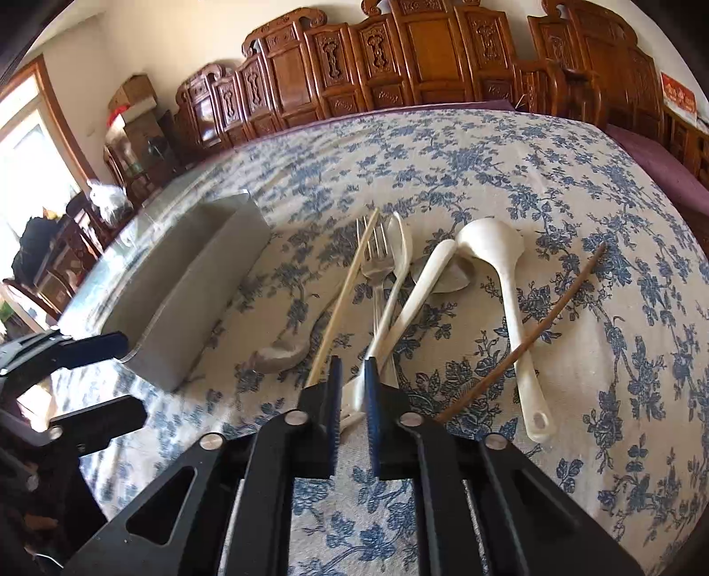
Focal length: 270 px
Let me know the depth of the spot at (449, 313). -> 166mm.
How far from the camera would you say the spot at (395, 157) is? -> 334mm.
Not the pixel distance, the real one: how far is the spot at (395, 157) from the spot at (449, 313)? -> 262mm.
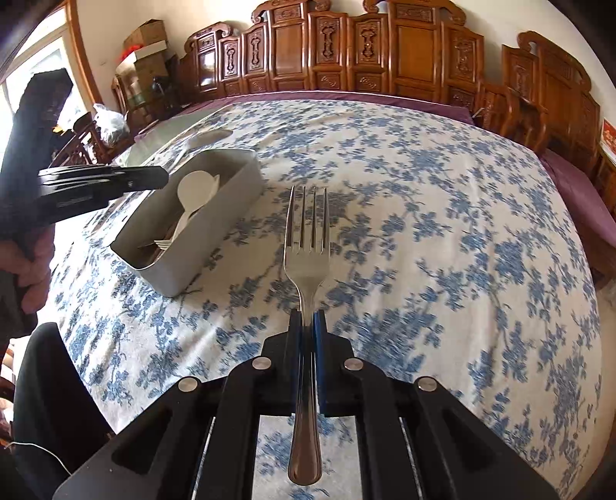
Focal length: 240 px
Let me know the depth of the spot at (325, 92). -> 1006mm.
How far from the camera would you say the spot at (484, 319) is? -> 168mm.
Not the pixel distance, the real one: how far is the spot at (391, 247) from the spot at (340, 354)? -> 168mm.
